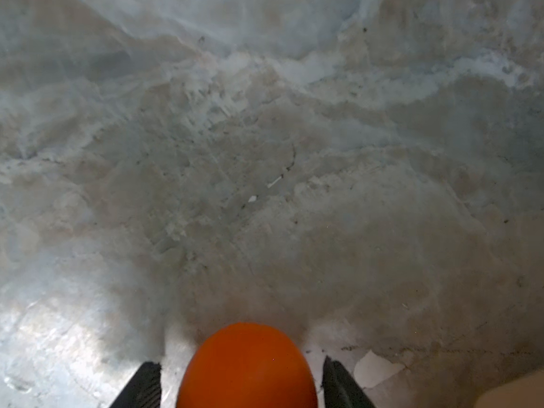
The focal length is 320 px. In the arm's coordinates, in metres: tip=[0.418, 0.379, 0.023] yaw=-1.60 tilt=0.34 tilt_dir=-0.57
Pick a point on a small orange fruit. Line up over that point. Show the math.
Small orange fruit: pixel (246, 405)
Where the gripper would land: (235, 379)
Gap right in the image ≈ 0.000 m
Gap up in the image ≈ 0.005 m (as if seen from straight overhead; perspective puts the point's pixel below the landing spot)
Image right, in the arm's axes = (cos(yaw), sin(yaw)) = (cos(-1.60), sin(-1.60)) = (-0.029, -1.000)
Image up, in the arm's axes = (-sin(yaw), cos(yaw)) = (1.000, -0.029)
Move = gap right × image right + gap up × image up = 0.000 × (-0.029, -1.000) + 0.005 × (1.000, -0.029) = (0.005, 0.000) m
New position = tip + move = (0.418, 0.379) + (0.005, 0.000) = (0.423, 0.379) m
Length of the move = √(0.005² + 0.000²) = 0.005 m
Lined up before the move (within 0.02 m)? 0.005 < 0.02, so yes
